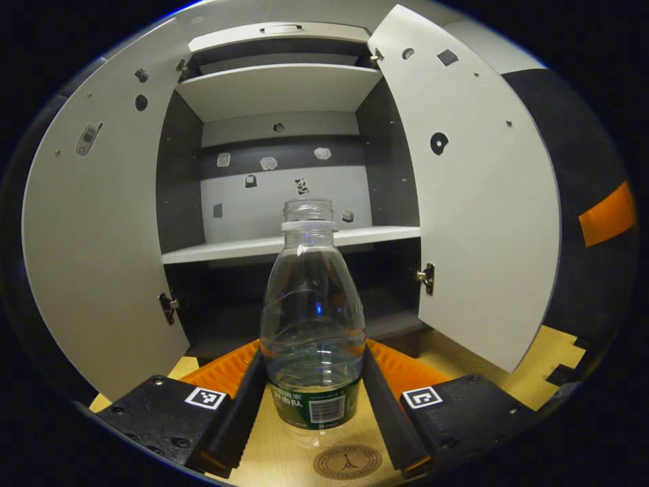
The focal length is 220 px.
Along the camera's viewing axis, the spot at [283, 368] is 99 mm out.
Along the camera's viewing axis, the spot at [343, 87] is 429 mm out.
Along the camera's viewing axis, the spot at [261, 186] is 546 mm out.
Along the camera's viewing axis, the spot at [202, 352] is 280 mm out.
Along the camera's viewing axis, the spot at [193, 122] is 423 mm out.
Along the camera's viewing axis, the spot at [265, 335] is 108 mm out.
